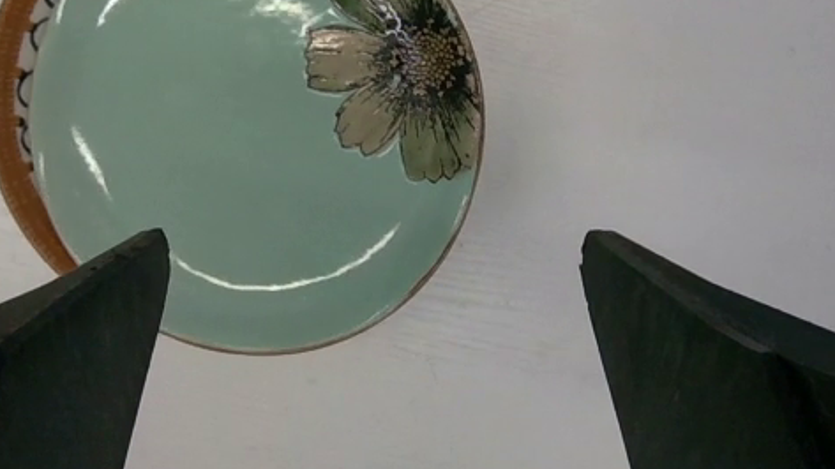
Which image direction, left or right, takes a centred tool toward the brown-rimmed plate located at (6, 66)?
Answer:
Left
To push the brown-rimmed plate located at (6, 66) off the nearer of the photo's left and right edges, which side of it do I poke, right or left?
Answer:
Right
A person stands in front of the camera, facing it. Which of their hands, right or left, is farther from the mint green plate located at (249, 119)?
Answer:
Left
